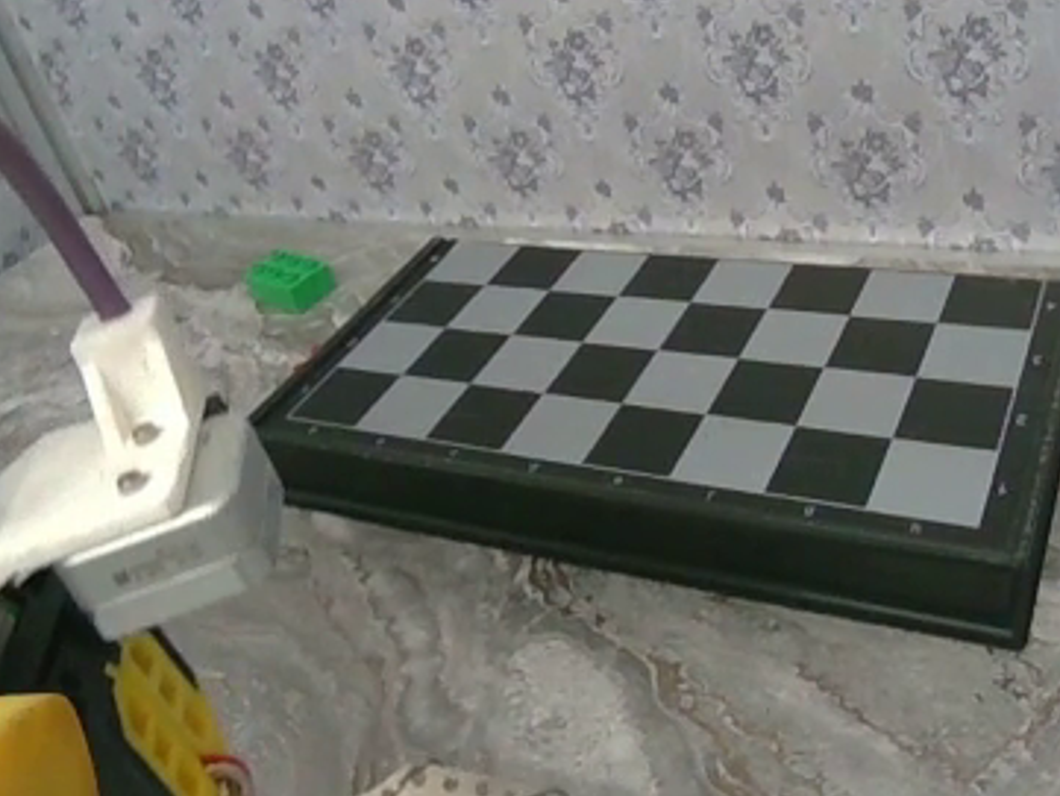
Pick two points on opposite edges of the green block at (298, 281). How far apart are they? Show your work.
Actual size ≈ 5.3 cm
Edge pixels: (248, 281), (333, 281)
Size in pixels = 333 − 248 = 85 px
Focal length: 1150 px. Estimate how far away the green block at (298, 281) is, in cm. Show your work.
Depth = focal length × actual size ÷ size in pixels = 1150 × 5.3 ÷ 85 = 71.7 cm
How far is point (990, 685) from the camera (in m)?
0.395
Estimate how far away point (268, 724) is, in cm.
43.9
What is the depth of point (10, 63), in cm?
87.7
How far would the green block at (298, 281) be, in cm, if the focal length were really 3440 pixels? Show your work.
Depth = focal length × actual size ÷ size in pixels = 3440 × 5.3 ÷ 85 = 214.5 cm
